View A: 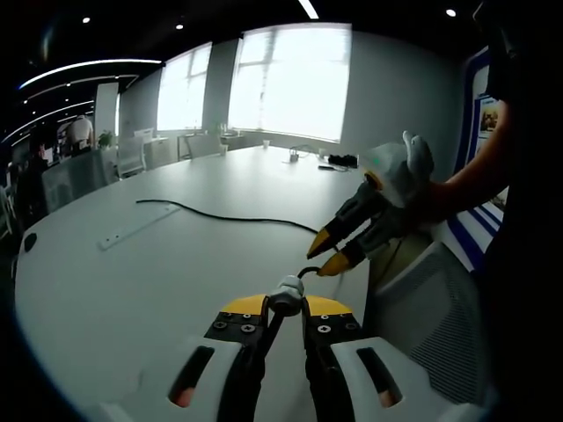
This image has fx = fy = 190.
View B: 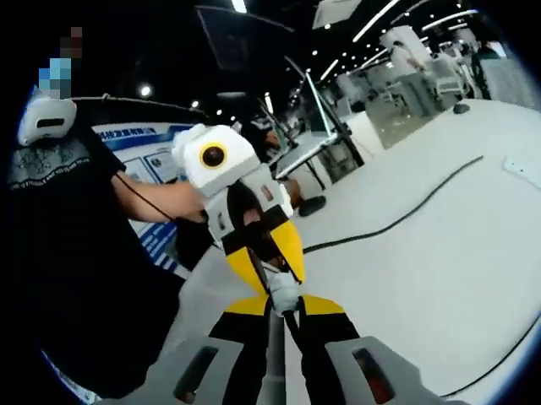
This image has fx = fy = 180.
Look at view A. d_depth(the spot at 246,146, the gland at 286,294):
2.7 metres.
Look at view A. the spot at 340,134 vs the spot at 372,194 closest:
The spot at 372,194.
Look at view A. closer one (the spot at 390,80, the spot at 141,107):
The spot at 390,80.
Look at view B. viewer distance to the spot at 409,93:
2.1 metres.
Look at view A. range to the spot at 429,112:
1.5 metres.
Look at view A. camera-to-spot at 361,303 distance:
0.3 metres.
